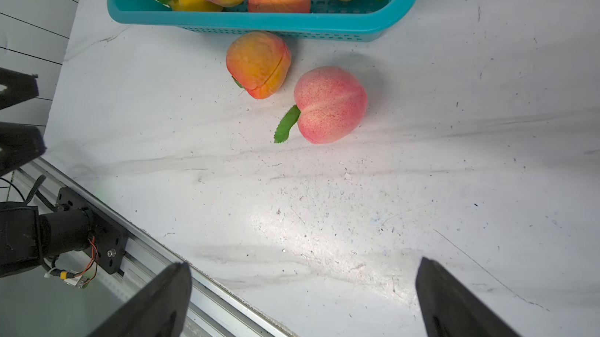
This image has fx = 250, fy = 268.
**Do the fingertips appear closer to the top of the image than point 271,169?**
no

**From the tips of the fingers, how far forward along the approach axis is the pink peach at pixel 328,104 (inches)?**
6.0

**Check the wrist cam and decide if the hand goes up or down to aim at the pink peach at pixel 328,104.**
up

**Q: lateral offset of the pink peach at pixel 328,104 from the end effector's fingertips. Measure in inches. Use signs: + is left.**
-0.9

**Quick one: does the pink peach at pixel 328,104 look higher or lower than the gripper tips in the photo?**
higher

